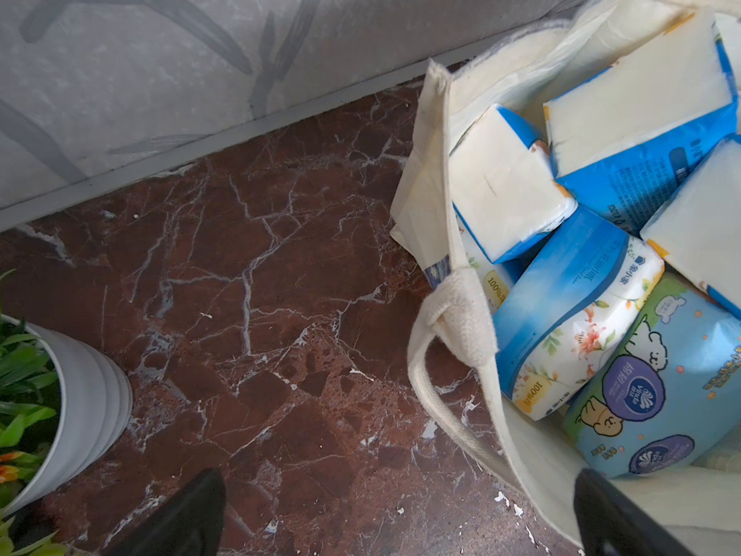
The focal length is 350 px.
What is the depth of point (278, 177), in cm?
39.7
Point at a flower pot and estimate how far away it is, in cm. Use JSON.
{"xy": [94, 412], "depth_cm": 25.0}
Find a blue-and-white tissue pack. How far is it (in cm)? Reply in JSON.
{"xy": [635, 125], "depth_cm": 20.0}
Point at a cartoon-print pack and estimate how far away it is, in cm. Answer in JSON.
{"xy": [689, 369], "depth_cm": 20.7}
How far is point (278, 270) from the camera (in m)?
0.38
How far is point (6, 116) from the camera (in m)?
0.29
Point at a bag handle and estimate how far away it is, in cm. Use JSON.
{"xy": [453, 315], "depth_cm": 14.1}
